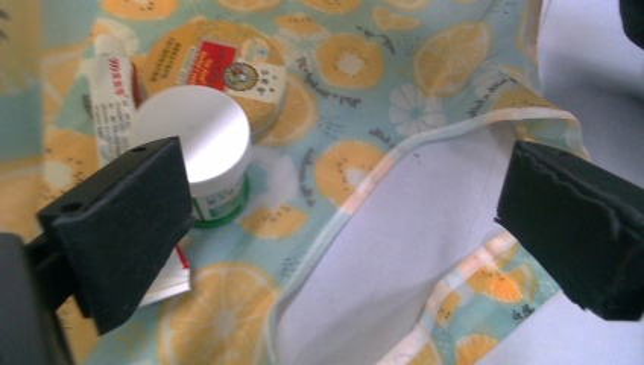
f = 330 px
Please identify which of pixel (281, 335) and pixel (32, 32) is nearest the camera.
Pixel (281, 335), by the look of it.
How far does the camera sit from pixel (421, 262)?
It's about 16.8 cm away.
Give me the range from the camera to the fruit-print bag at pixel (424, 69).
Roughly 21.4 cm.
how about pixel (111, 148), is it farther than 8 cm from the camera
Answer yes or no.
yes
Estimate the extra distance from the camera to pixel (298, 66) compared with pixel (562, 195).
Around 13.3 cm, I think.
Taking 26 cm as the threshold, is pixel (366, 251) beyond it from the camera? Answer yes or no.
no
